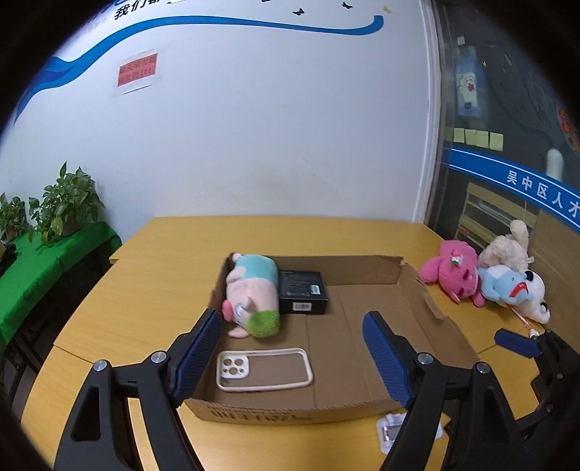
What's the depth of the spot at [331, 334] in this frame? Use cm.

About 40.9 centimeters.

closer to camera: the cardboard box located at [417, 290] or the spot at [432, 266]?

The cardboard box located at [417, 290].

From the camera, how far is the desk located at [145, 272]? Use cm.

About 56.3 centimeters.

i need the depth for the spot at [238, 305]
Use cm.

About 36.2 centimeters.

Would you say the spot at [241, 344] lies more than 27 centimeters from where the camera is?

Yep.

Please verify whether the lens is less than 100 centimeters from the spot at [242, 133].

Yep.

